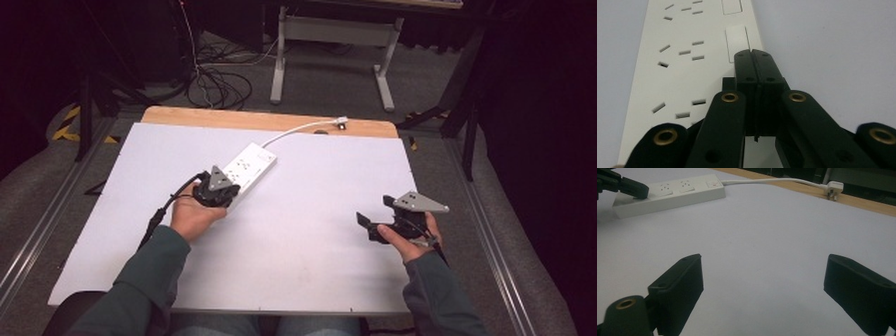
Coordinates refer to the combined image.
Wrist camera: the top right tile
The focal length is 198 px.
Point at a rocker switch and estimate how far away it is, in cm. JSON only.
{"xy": [737, 43], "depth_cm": 13.3}
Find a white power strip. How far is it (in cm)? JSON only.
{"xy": [684, 53], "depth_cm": 13.4}
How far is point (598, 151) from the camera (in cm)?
13.0
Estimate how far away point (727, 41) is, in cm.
13.4
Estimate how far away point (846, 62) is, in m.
0.141
